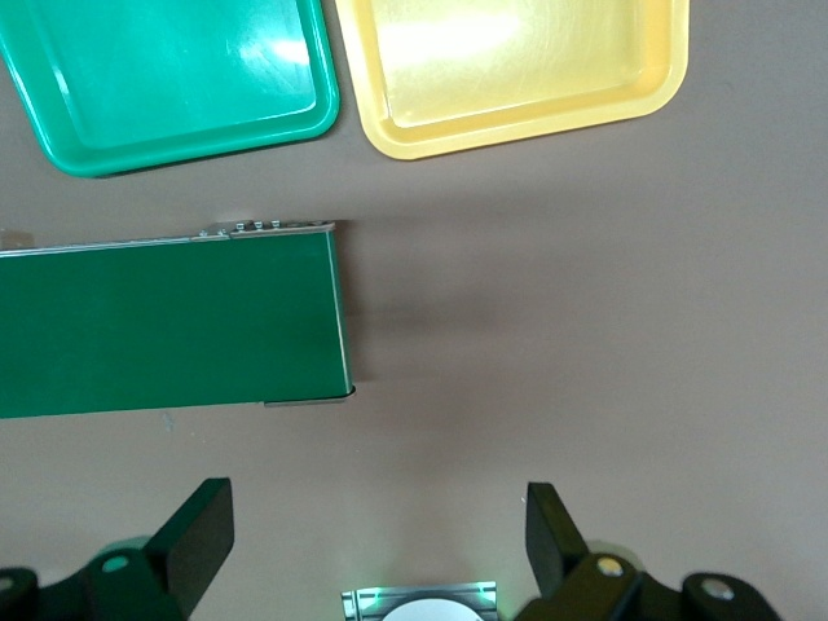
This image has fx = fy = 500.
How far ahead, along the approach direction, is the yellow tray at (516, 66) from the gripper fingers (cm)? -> About 28.3 centimeters
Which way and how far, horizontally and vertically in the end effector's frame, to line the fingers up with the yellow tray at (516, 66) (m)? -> Right 0.097 meters, up 0.235 meters
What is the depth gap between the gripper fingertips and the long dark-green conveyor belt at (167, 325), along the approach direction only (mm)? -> About 265 millimeters
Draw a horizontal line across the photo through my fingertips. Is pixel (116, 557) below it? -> Yes
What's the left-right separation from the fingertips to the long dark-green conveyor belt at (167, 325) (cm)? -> Left 19.9 centimeters
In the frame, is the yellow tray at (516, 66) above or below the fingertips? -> Above
